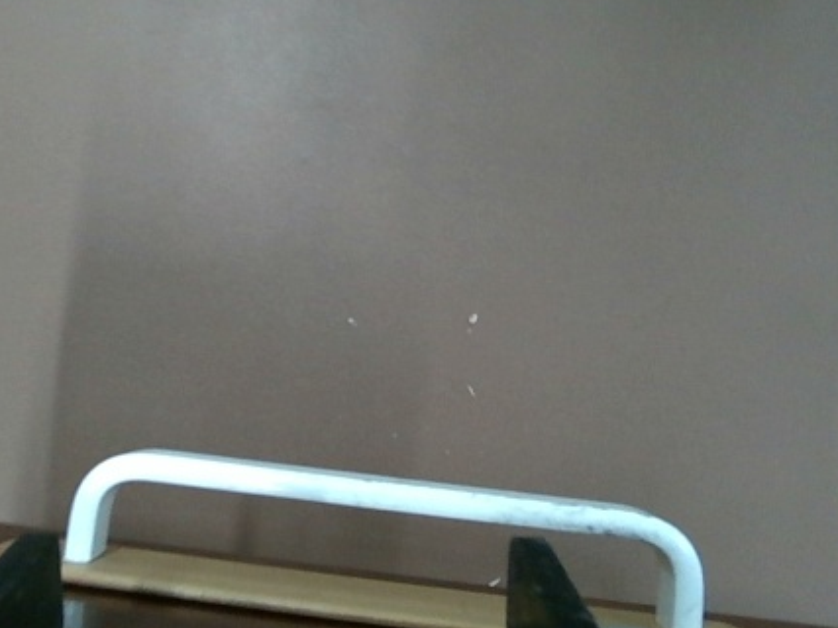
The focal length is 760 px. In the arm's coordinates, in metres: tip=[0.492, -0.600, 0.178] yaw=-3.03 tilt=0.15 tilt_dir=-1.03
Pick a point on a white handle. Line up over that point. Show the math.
White handle: pixel (193, 470)
Spot straight below the gripper: (336, 446)
Offset right in the image ≈ -0.028 m
Offset up in the image ≈ 0.017 m, after correcting for the viewing angle (in raw pixels, the point is below the landing spot)
Image right, in the arm's axes = (cos(yaw), sin(yaw)) = (cos(-3.03), sin(-3.03)) = (-0.994, -0.111)
Image up, in the arm's axes = (-sin(yaw), cos(yaw)) = (0.111, -0.994)
Move = offset right × image right + offset up × image up = -0.028 × (-0.994, -0.111) + 0.017 × (0.111, -0.994) = (0.030, -0.014) m
New position = tip + move = (0.492, -0.600) + (0.030, -0.014) = (0.522, -0.614) m
Distance to move = √(0.030² + (-0.014)²) = 0.033 m
Lined up already (within 0.02 m)? 0.033 ≥ 0.02, so no
